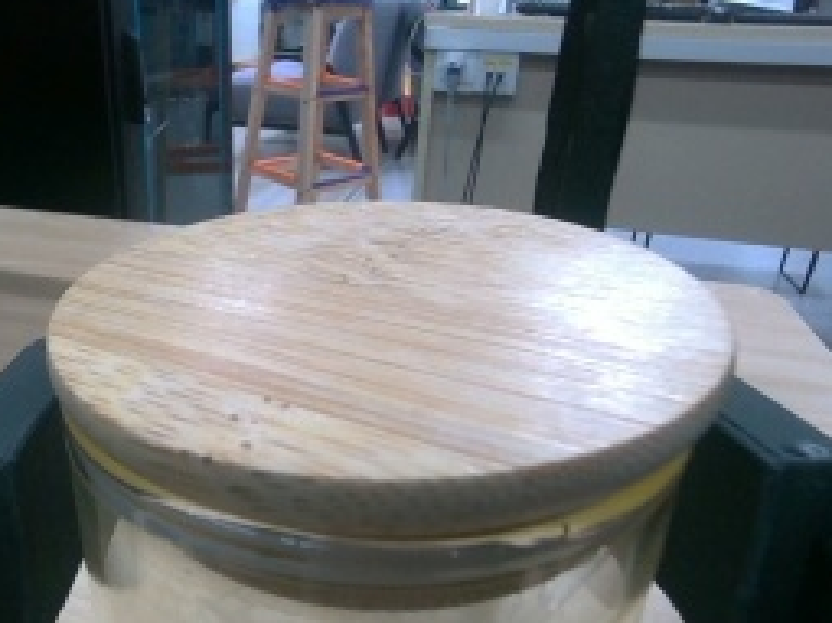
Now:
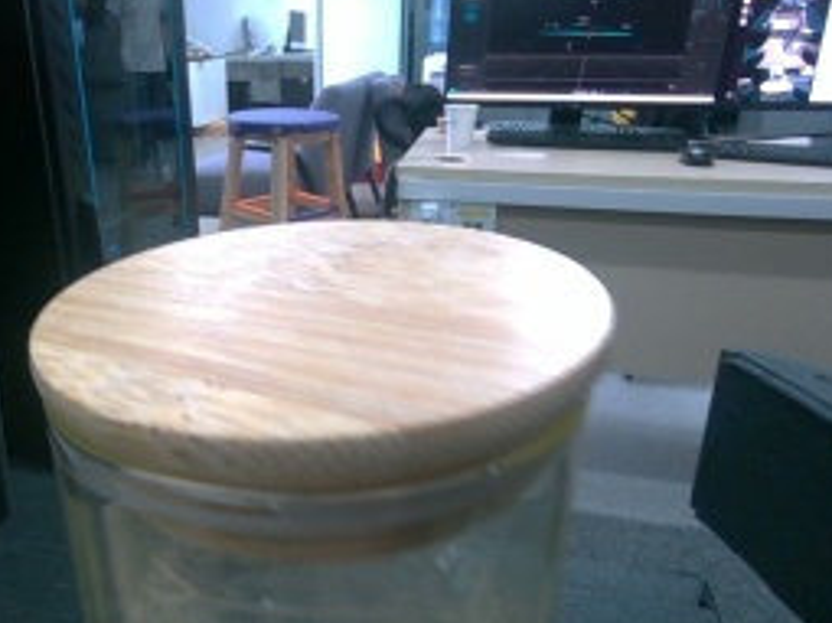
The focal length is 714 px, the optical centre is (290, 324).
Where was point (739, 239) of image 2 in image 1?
[750, 89]
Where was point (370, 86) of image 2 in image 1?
[403, 4]
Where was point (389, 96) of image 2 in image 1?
[424, 12]
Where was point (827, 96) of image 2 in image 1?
out of view
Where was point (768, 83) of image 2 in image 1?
out of view
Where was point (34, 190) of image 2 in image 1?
[84, 16]
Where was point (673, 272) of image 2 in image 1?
[685, 123]
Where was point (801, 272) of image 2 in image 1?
[808, 122]
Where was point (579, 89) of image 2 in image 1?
out of view
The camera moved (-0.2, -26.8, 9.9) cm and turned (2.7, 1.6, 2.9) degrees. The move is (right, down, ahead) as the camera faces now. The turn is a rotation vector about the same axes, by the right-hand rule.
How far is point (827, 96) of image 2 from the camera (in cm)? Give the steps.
In image 1: out of view, so can't triangulate
Depth by eye ≈ 145.7 cm
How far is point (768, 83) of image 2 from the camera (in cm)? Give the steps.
In image 1: out of view, so can't triangulate
Depth by eye ≈ 150.6 cm
